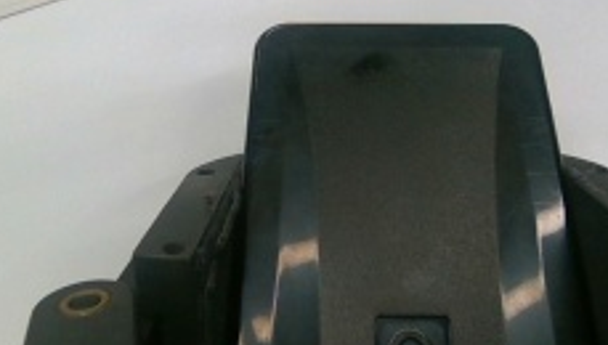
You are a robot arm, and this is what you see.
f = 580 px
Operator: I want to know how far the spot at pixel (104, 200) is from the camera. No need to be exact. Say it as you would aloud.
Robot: One hundred twenty-five millimetres
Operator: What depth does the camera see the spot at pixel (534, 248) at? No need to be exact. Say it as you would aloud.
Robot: Eighty-one millimetres
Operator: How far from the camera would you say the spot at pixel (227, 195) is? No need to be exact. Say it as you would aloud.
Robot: Eighty-seven millimetres
